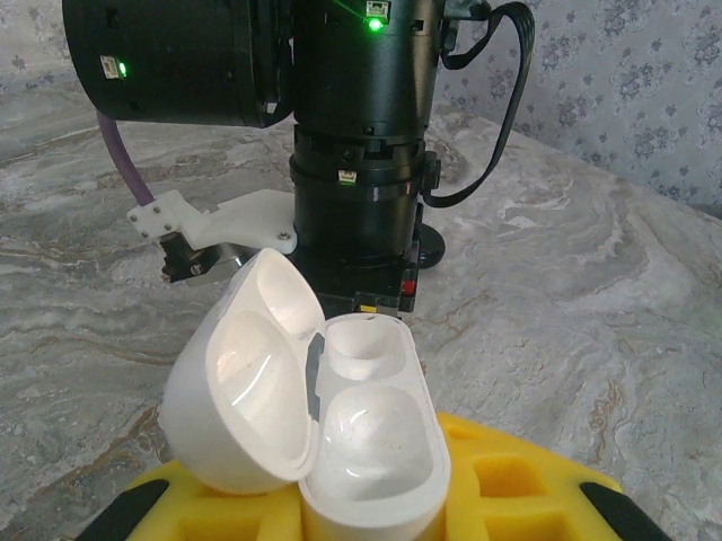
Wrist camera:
The camera is separated from pixel (491, 307) by 351 mm.
Measured from the camera, pixel (276, 170) is 437 mm away.
For pixel (212, 425) versus pixel (192, 46), closer to the camera is pixel (212, 425).
The picture puts pixel (641, 414) at a depth of 301 mm.
In the real scene, pixel (276, 170) and pixel (212, 425) are separated by 407 mm, point to point.
The straight-line distance between pixel (275, 432) and pixel (641, 414) is 327 mm.
Between pixel (275, 432) and pixel (357, 295), the one that comes first in depth is pixel (275, 432).
